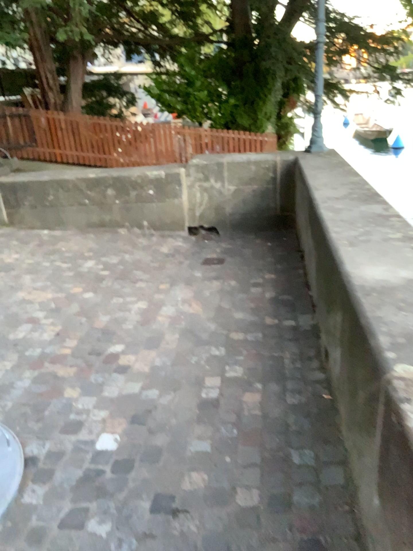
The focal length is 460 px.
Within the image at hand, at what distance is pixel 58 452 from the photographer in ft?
6.57

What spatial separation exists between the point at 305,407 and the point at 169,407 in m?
0.65

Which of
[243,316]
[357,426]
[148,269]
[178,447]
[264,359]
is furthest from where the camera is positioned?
[148,269]

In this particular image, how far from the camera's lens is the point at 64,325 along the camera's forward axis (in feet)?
10.4

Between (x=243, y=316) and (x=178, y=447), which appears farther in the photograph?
(x=243, y=316)

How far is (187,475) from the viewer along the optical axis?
5.97ft

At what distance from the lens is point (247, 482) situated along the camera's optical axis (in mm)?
1771

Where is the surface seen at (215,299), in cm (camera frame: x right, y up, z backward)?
(7, -22, -343)

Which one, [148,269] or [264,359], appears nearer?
[264,359]

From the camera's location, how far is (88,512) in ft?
5.55

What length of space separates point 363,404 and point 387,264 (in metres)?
0.60

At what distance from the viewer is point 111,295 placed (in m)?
3.60

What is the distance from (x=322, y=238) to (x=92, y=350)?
1.51m

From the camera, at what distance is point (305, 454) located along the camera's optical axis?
6.20ft

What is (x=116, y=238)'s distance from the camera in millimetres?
4988

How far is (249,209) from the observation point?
195 inches

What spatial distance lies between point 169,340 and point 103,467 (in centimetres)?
108

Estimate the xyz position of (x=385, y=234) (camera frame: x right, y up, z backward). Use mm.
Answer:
(887, 172, -2289)

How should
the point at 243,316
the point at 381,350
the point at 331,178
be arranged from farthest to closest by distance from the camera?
1. the point at 331,178
2. the point at 243,316
3. the point at 381,350

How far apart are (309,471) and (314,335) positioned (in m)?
1.14

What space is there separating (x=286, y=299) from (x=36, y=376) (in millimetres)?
1758

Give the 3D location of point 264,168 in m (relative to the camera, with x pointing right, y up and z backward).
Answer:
(0.63, 1.08, -4.94)

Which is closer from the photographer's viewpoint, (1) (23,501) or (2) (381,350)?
(2) (381,350)
